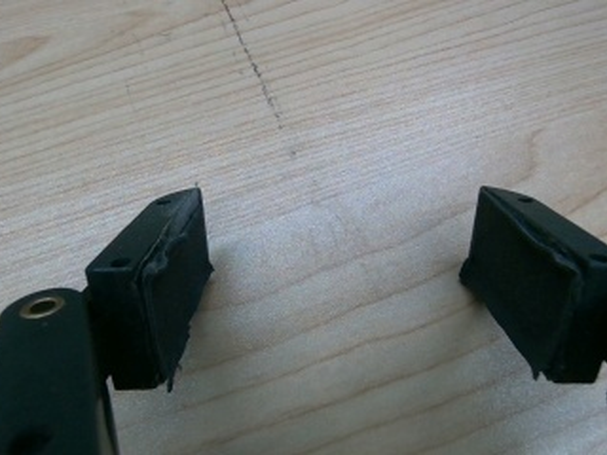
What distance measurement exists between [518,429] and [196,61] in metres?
0.139

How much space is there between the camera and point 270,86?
0.133 metres

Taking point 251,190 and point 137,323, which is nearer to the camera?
point 137,323

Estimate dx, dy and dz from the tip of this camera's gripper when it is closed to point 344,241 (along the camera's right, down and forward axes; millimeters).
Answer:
(4, 8, 1)

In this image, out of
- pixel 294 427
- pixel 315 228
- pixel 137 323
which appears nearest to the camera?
pixel 137 323

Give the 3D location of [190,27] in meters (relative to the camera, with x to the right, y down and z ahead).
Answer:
(-0.040, -0.071, 0.146)

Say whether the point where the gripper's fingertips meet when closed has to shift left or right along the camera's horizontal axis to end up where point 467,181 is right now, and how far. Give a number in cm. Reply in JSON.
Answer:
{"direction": "right", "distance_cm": 4.0}

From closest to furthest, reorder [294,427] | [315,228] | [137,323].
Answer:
[137,323], [294,427], [315,228]

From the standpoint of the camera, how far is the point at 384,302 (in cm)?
10.1

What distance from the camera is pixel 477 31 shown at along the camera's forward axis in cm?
14.4

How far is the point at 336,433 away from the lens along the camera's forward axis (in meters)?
0.089

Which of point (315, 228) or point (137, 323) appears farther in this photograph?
point (315, 228)

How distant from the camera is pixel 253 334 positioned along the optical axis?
0.324 feet

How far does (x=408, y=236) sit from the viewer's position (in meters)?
0.109

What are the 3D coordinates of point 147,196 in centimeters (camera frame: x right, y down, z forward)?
(-4.4, -0.9, 11.6)

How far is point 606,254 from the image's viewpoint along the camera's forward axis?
0.064 meters

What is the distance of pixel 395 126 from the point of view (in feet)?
0.412

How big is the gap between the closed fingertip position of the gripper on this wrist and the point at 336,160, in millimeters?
20

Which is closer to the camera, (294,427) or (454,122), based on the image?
(294,427)

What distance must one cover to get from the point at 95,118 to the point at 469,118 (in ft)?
0.381

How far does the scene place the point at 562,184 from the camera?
0.116 m

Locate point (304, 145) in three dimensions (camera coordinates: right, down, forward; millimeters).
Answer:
(0, -25, 123)

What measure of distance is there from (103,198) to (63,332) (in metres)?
0.064

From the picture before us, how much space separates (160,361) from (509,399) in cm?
7.6

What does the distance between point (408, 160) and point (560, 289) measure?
63 millimetres

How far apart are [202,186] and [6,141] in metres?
0.063

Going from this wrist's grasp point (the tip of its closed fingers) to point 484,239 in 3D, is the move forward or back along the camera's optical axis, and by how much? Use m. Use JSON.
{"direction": "back", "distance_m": 0.021}
